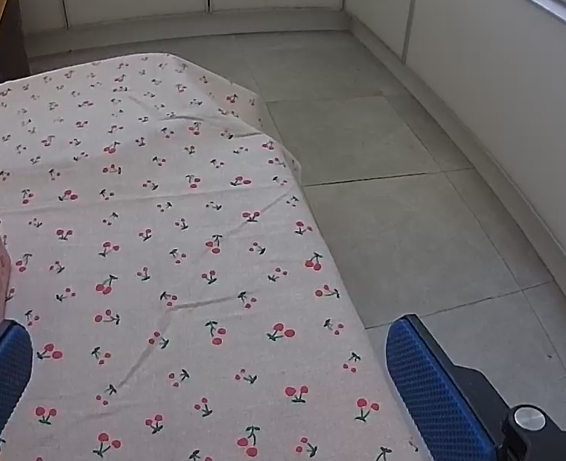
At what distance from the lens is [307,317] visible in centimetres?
30.2

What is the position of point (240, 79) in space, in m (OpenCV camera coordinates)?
(-0.098, -0.364, 1.068)

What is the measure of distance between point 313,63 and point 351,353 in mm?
1019

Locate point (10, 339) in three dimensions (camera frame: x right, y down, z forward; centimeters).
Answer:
(-6.1, 2.6, 8.9)

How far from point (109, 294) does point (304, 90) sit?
85.2cm

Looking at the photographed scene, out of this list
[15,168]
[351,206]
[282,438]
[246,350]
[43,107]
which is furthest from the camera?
[351,206]

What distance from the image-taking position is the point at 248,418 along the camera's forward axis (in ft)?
0.817

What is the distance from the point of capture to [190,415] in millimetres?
247

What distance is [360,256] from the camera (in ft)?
2.285

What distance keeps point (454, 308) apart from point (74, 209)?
528mm

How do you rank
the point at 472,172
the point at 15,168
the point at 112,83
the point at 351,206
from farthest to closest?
the point at 472,172 > the point at 351,206 > the point at 112,83 > the point at 15,168

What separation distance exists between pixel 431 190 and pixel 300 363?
62.3cm

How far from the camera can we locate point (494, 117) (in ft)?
2.404

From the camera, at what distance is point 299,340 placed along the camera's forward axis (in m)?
0.289

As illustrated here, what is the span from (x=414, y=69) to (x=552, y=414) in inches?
29.70

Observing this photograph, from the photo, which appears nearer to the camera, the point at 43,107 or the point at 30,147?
the point at 30,147

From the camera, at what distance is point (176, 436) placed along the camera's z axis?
23.7 cm

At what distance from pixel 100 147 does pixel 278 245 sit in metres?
0.198

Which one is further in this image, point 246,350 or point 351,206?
point 351,206

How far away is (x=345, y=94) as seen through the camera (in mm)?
1048

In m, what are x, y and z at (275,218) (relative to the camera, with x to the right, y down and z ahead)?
(-0.006, -0.009, 0.366)

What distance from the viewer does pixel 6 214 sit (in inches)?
13.48

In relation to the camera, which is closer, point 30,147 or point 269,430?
point 269,430
